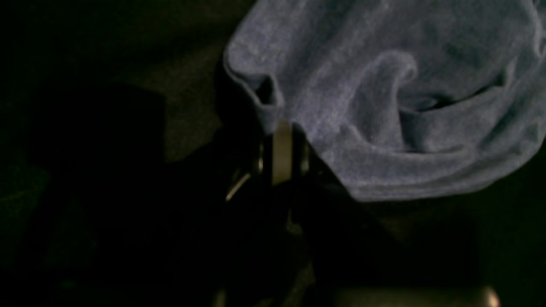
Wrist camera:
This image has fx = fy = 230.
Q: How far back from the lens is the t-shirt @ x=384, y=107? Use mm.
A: Approximately 123mm.
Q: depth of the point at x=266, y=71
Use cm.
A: Approximately 10.6cm.
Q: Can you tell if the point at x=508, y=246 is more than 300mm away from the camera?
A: Nope.
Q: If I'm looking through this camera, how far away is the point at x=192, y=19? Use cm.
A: Approximately 10.0cm.
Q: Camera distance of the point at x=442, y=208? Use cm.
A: Approximately 15.6cm.
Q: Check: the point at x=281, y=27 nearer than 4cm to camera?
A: Nope.
